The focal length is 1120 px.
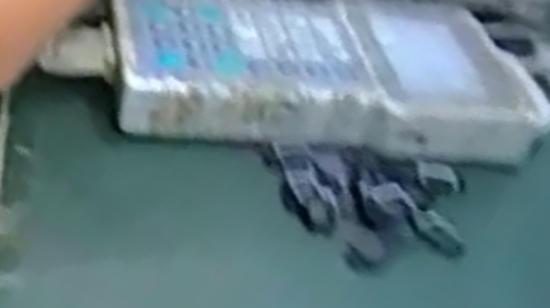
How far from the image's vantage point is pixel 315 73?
54.3cm

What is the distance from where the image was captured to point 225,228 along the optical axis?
487 mm

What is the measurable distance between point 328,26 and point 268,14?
0.03 meters

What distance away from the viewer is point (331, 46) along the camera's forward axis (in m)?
0.56

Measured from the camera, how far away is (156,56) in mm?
533

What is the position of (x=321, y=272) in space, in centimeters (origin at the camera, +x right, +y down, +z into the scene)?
(1.9, 5.0, 47.5)

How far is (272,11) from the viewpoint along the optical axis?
583 mm

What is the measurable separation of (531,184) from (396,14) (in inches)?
4.87

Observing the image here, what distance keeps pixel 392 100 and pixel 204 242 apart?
11.7 centimetres

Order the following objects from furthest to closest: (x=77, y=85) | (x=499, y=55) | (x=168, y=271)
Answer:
(x=499, y=55) > (x=77, y=85) > (x=168, y=271)

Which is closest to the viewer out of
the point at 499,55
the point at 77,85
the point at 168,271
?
the point at 168,271

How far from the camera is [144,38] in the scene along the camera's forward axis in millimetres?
548

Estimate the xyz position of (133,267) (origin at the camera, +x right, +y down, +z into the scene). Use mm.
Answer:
(-60, 49, 475)

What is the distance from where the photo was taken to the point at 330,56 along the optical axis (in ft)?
1.81

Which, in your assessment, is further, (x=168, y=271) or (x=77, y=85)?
(x=77, y=85)

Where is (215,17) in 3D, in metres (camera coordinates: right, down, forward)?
(-0.029, -0.067, 0.550)

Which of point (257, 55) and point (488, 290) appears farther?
point (257, 55)

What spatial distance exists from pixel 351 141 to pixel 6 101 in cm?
16.4

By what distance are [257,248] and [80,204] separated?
7.8 cm

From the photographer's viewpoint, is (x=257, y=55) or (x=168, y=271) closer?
(x=168, y=271)

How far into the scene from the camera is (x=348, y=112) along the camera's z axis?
0.54m

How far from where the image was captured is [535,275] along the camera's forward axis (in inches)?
19.11

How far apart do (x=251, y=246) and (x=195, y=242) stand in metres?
0.02
